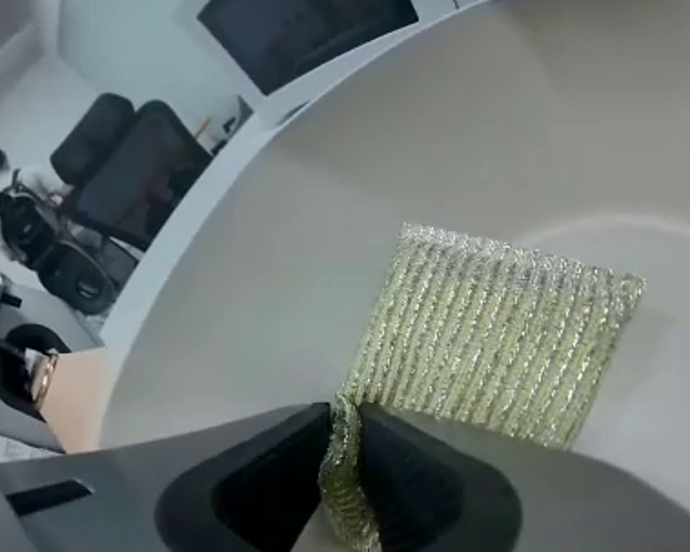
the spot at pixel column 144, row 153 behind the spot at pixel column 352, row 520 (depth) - 728 mm
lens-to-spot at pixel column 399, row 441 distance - 79 mm
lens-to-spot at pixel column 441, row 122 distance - 106 mm
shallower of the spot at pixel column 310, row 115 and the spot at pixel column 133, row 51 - the spot at pixel column 310, row 115
